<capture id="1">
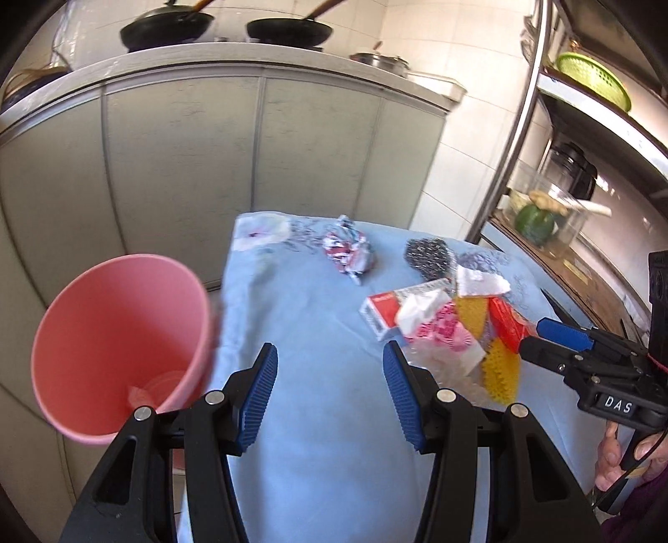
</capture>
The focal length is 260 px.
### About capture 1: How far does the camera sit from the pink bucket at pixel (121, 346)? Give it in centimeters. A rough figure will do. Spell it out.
Twenty-seven centimetres.

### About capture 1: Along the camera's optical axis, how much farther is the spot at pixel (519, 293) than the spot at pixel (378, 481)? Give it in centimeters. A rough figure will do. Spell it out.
Twenty-two centimetres.

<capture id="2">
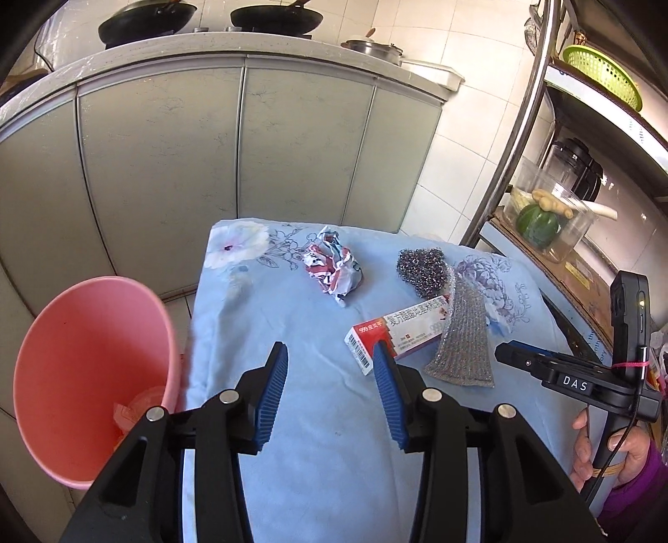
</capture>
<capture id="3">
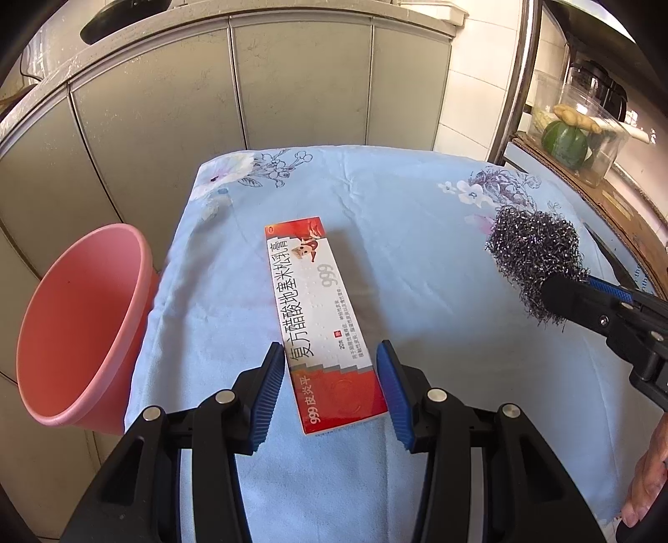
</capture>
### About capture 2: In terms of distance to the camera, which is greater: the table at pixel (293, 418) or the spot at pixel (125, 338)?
The spot at pixel (125, 338).

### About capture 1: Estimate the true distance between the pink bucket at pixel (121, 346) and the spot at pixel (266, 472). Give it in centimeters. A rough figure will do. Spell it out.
Thirty centimetres.

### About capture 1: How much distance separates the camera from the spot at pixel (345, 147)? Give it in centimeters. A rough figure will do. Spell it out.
Seventy-four centimetres.

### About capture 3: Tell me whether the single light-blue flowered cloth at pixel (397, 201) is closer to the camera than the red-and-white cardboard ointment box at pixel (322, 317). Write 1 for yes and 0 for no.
0

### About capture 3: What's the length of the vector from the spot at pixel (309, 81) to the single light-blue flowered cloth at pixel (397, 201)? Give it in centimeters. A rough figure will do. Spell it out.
Fifty-six centimetres.

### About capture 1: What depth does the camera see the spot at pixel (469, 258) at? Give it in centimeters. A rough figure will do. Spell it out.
Thirty-nine centimetres.

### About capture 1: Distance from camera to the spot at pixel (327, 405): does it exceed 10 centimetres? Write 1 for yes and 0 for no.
1

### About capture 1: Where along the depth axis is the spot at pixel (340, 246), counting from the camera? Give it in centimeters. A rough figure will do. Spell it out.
Twenty-eight centimetres.

